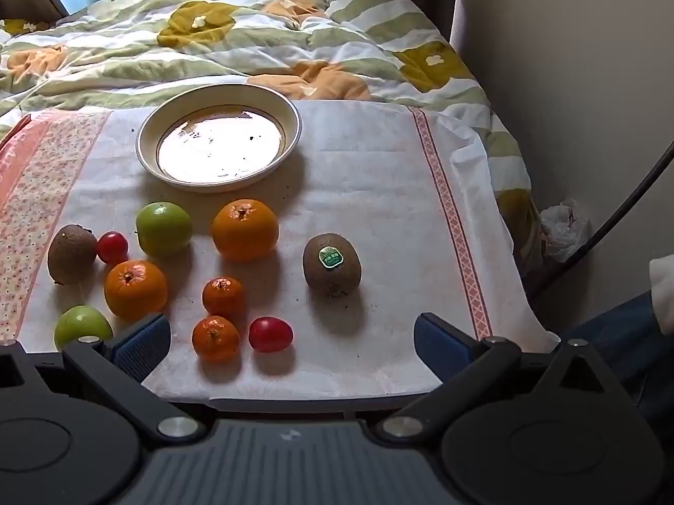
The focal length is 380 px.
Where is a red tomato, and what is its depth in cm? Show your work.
Location: (270, 335)
Edge pixels: (248, 334), (293, 334)
Span in the image = 293 - 248 = 45 px
Real span: about 3.7 cm
Depth = focal length * real span / span in the image = 380 * 3.7 / 45 = 31.2 cm
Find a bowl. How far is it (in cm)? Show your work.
Location: (216, 138)
Edge pixels: (136, 147), (301, 128)
Span in the image = sqrt((301 - 136)^2 + (147 - 128)^2) = 166 px
Real span: about 20.0 cm
Depth = focal length * real span / span in the image = 380 * 20.0 / 166 = 45.8 cm
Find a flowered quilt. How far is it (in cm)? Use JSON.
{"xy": [359, 41], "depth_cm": 93.5}
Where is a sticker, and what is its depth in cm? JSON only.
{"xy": [330, 256], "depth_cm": 32.8}
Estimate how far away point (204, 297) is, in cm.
32.1
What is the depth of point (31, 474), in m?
0.037
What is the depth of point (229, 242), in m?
0.344
